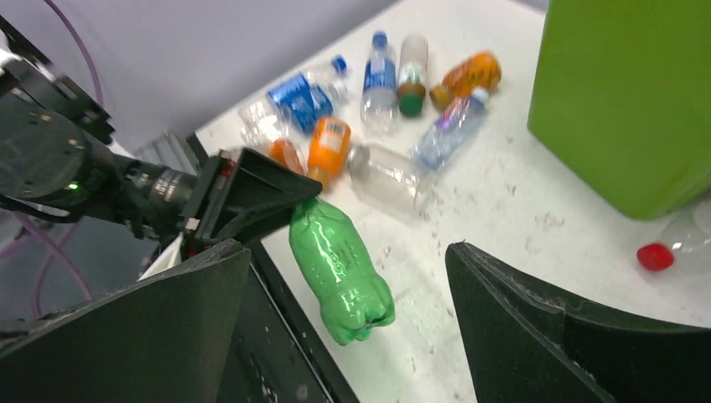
Question: What's the left-right separation from the fingertips to the red cap at <655, 256>? Use a full sentence.
Answer: The arm's lateral step to align the jaws with the red cap at <655, 256> is 0.352 m to the right.

Question: What's the left-right separation from the fingertips to the green bottle? Use a full sentence.
Answer: The arm's lateral step to align the jaws with the green bottle is 0.002 m to the right.

Question: Camera distance of the red cap at <655, 256>? Use a full sentence.
Answer: From where the picture was taken, the red cap at <655, 256> is about 0.414 m away.

Question: What's the approach distance from the fingertips to the green bottle? Use a full sentence.
Answer: Projected onto the approach axis, the distance from the fingertips to the green bottle comes to 0.054 m.

